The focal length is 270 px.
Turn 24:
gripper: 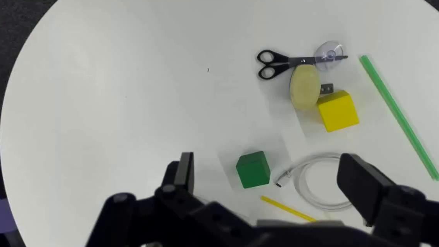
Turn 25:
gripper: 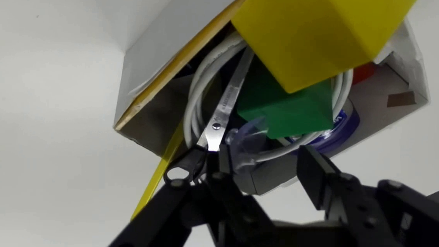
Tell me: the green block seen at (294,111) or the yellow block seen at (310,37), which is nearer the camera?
yellow block
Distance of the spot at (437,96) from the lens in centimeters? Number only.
36.6
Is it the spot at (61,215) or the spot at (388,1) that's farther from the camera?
spot at (61,215)
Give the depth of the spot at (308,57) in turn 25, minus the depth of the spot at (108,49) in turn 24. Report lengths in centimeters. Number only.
-42.9
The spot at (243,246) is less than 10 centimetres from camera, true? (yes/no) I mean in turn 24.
Yes.
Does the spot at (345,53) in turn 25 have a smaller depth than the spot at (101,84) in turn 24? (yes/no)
Yes.
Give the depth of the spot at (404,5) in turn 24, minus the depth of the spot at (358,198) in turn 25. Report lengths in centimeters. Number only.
31.2
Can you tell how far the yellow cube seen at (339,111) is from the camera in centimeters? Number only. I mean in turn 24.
42.5
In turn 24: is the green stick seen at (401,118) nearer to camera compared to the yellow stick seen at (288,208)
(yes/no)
Yes.
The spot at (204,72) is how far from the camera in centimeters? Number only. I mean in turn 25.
17.1
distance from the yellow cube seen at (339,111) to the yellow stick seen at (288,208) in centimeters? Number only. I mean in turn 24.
23.5
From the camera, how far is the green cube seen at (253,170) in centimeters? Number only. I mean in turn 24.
48.4
